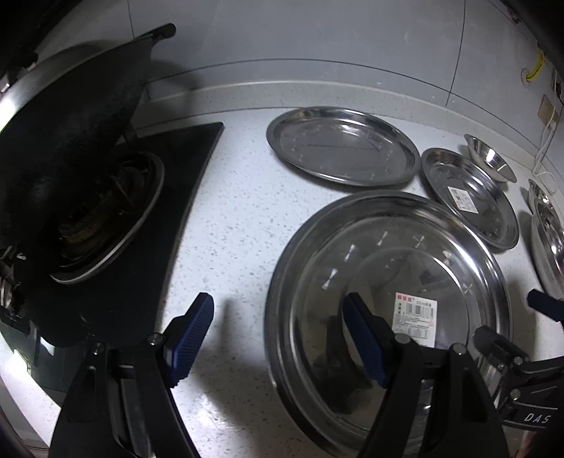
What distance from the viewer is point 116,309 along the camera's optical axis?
128 millimetres

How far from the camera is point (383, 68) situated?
0.823ft

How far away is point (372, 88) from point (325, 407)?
0.42 metres

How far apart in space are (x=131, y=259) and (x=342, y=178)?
20.2 cm

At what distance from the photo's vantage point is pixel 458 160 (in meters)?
0.22

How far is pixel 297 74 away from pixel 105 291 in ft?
1.26

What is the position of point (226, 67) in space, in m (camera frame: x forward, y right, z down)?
(0.266, -0.086, -0.277)

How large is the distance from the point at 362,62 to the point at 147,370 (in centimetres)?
42.4

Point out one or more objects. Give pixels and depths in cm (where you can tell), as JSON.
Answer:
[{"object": "big labelled plate", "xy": [388, 317]}, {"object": "stove", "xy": [116, 224], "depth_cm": 16.8}, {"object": "wok", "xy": [63, 141]}, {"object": "countertop", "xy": [239, 211], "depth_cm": 18.6}]

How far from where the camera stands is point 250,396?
0.338 ft

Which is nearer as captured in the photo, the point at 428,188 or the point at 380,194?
the point at 380,194

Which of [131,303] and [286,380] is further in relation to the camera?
[131,303]

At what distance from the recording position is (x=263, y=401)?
0.333 ft

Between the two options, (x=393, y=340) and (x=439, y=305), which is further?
(x=439, y=305)

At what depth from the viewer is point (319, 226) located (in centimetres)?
14.9

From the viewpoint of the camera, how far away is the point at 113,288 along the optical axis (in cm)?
13.7

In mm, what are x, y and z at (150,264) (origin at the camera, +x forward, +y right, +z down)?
(151, -103, 21)

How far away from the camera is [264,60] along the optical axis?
26.0 centimetres
